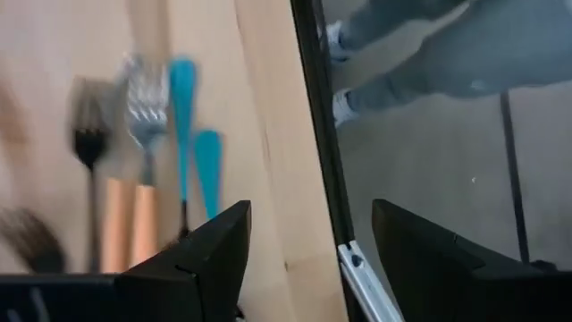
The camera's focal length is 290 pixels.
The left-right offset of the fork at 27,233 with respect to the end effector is 19 centimetres to the left.
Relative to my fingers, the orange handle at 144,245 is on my left.
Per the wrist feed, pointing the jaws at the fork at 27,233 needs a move down.
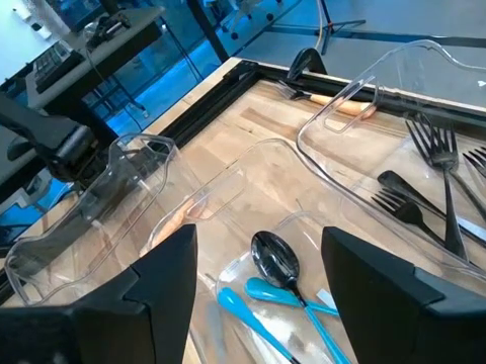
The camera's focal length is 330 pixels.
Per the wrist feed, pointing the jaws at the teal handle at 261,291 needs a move down.
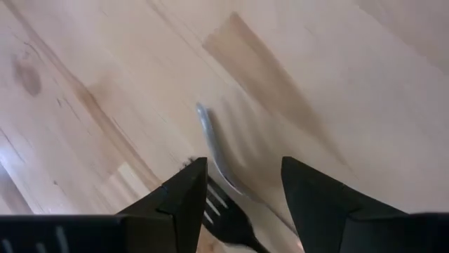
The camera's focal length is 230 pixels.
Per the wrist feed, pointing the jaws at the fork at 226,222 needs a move down.
